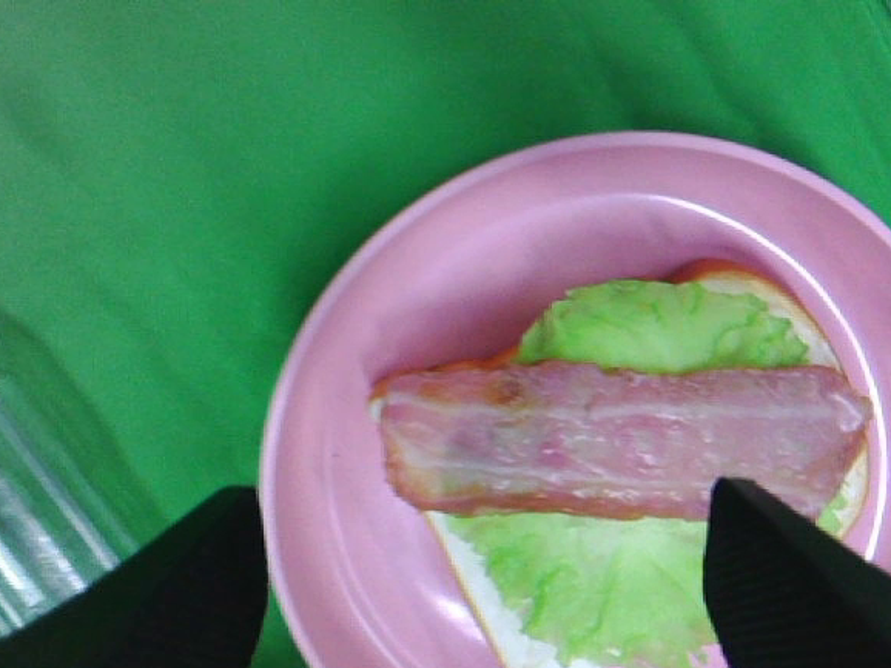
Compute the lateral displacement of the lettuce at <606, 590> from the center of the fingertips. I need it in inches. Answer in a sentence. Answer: Relative to the jaws, the side-to-side position of the lettuce at <606, 590> is 1.5 in right.
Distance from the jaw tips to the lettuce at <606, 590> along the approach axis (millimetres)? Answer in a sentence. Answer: Ignoring sideways offset, the lettuce at <606, 590> is ahead of the fingertips along the approach axis by 83 mm.
